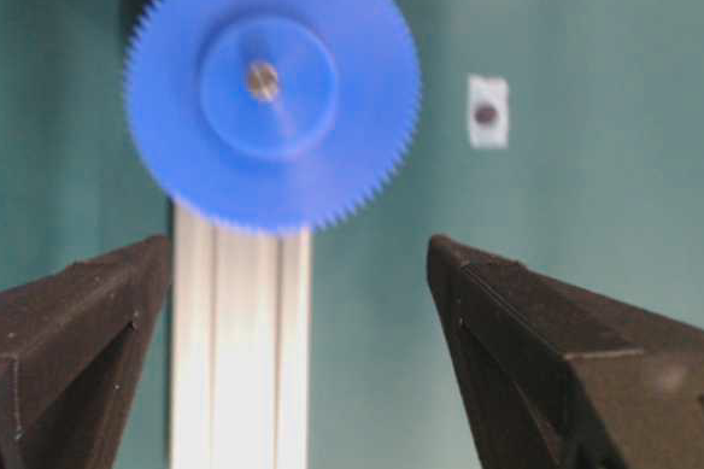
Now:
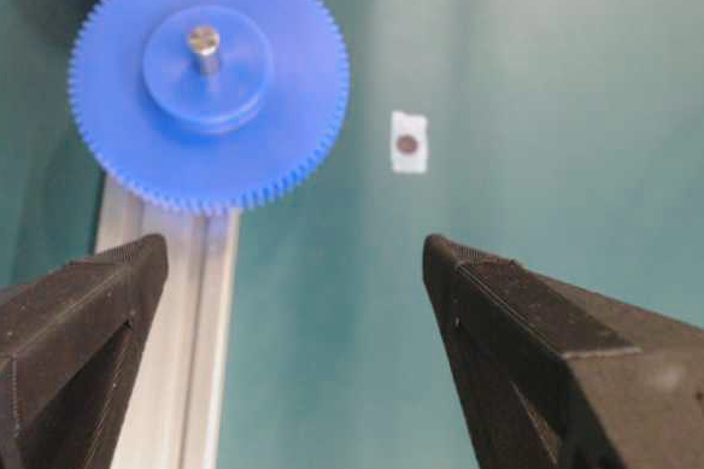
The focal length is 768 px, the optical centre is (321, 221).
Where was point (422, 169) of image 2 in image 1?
[502, 141]
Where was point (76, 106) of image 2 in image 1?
[138, 131]
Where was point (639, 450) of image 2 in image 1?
on the gripper
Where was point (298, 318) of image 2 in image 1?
[376, 305]
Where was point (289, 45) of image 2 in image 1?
[353, 48]
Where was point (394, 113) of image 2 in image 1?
[471, 79]
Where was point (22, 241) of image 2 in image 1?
[106, 241]
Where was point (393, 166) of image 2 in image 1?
[471, 139]
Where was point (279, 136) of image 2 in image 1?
[347, 154]
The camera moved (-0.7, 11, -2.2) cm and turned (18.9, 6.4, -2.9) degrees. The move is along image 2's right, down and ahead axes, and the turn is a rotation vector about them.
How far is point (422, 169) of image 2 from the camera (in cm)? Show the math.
In image 1: (502, 141)
Lens distortion: small
Corrected for the turn = (502, 141) rotated by (-18.9, -6.4, 2.9) degrees = (413, 404)
Disparity in y = 404 - 169 = 235 px
Pixels from centre = 404 - 221 = 183 px
Depth = (focal length * move down - pixels from centre * move ahead) / disparity = (768 * 11 - 183 * (-2.2)) / 235 = (8448 - (-402.6)) / 235 = 8850.6 / 235 = 37.7 cm
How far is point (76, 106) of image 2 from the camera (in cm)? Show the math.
In image 1: (138, 131)
Lens distortion: small
Corrected for the turn = (138, 131) rotated by (-18.9, -6.4, 2.9) degrees = (39, 377)
Disparity in y = 377 - 106 = 271 px
Pixels from centre = 377 - 221 = 156 px
Depth = (focal length * move down - pixels from centre * move ahead) / disparity = (768 * 11 - 156 * (-2.2)) / 271 = (8448 - (-343.2)) / 271 = 8791.2 / 271 = 32.4 cm
